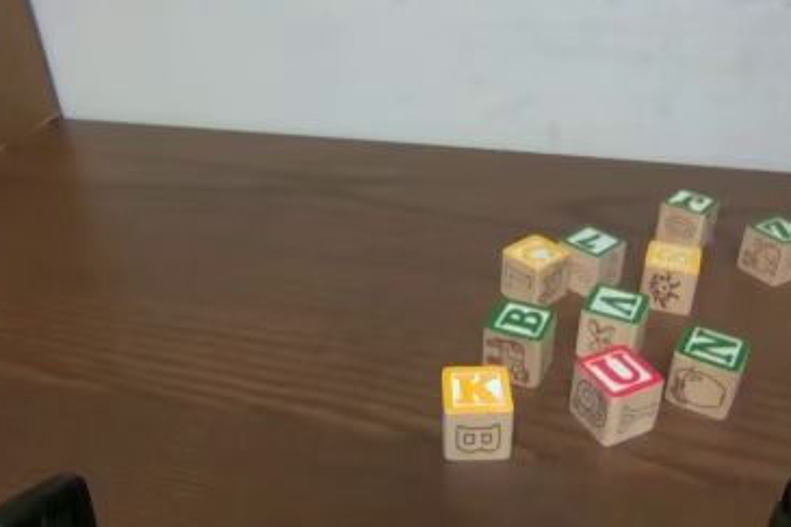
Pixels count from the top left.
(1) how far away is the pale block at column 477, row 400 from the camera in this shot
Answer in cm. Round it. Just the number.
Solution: 31
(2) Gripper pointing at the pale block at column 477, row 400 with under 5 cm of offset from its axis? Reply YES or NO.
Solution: NO
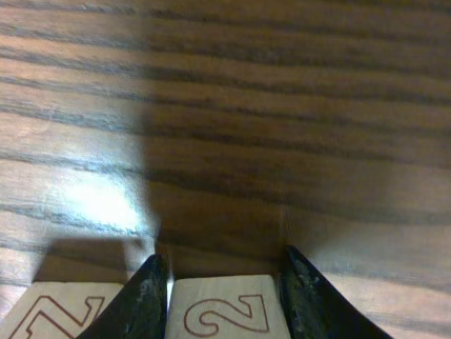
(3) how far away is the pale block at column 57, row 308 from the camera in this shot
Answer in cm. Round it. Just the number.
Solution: 9
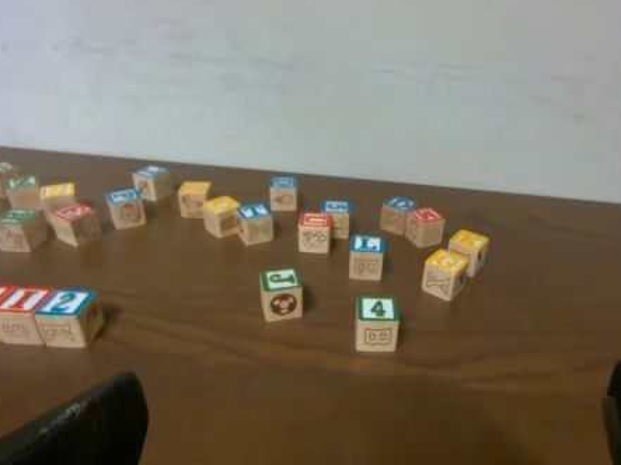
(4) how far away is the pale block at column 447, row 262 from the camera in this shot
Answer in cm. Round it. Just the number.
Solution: 40
